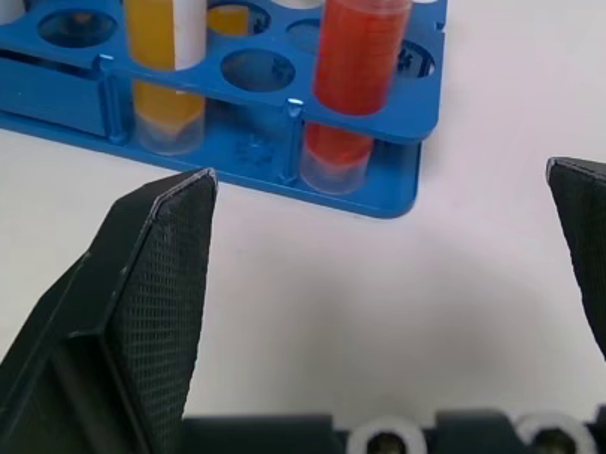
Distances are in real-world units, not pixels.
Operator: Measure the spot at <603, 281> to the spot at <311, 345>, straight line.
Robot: The distance separating the spot at <603, 281> and the spot at <311, 345> is roughly 5.1 inches.
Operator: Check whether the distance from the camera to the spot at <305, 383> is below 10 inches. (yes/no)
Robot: yes
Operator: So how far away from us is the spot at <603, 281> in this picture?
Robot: From the viewpoint of this photo, the spot at <603, 281> is 3.3 inches away.
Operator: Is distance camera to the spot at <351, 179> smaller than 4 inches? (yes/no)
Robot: no
